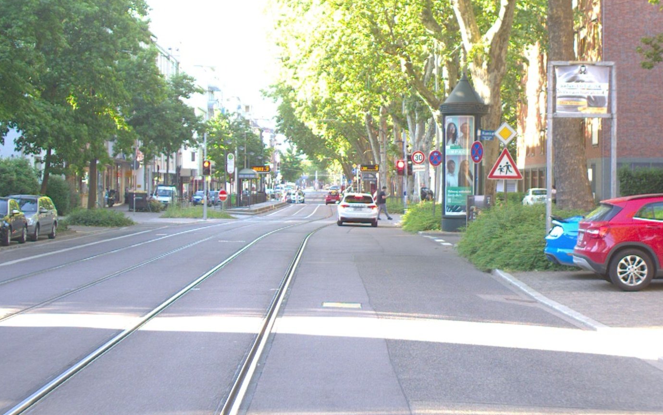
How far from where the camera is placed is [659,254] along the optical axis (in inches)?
1018

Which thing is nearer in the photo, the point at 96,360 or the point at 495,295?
the point at 96,360

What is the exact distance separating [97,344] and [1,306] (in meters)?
5.37

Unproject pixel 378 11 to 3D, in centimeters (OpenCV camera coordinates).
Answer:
(186, -767, 6497)

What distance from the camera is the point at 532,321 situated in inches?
792

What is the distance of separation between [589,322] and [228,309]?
4618 millimetres

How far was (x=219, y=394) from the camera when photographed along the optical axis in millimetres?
12172

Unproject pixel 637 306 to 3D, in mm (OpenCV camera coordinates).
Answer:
(4258, 1366, 22888)

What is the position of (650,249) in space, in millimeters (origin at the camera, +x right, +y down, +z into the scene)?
(5021, 649, 25832)

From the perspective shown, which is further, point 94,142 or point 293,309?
point 94,142

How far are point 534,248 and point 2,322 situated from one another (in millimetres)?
15051

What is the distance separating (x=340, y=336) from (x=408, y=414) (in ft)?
18.9

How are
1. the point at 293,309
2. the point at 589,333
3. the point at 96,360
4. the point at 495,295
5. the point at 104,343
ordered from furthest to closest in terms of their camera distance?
the point at 495,295 > the point at 293,309 > the point at 589,333 > the point at 104,343 > the point at 96,360

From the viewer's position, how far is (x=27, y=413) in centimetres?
1113

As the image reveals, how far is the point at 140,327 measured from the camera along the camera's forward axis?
17.8 m

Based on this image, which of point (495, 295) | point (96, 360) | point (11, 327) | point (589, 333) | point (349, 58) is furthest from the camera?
point (349, 58)

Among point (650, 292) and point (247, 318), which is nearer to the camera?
point (247, 318)

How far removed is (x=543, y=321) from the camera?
66.4ft

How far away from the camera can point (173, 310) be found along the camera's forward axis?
796 inches

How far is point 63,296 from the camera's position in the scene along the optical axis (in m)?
22.7

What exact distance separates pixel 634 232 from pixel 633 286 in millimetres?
846

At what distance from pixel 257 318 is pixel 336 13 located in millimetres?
45559

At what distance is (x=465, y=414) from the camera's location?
11.2 m
